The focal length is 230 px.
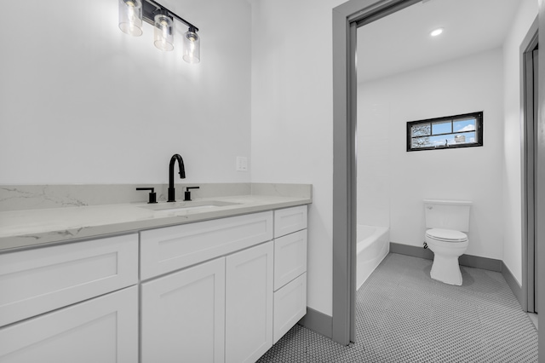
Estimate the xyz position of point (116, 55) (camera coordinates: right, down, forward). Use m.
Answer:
(-0.80, -0.64, 1.19)

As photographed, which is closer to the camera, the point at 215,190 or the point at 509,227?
the point at 215,190

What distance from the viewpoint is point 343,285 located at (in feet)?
4.65

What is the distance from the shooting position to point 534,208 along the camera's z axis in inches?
67.4

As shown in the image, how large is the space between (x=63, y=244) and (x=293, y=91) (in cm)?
149

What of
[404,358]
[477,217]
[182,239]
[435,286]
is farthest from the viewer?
[477,217]

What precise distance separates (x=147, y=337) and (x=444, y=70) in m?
3.76

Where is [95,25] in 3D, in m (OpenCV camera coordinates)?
(-0.85, -0.76, 1.12)

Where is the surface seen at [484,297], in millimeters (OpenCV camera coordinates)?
(1793, 985, 1970)

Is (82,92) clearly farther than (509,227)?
No

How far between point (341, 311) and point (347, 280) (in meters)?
0.19

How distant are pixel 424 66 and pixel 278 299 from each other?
3299 mm

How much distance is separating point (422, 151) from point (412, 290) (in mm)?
1737

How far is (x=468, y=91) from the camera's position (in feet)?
8.84

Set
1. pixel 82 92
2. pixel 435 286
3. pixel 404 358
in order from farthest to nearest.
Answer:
pixel 435 286 → pixel 404 358 → pixel 82 92

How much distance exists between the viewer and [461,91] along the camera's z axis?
273 cm

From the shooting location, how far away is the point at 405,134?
3082 millimetres

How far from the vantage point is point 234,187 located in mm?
1796

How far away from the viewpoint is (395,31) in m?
2.32

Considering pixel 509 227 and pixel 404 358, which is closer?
pixel 404 358

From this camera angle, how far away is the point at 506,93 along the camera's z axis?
2334mm

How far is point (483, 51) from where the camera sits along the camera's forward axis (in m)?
2.61

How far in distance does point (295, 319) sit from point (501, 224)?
2.61 metres
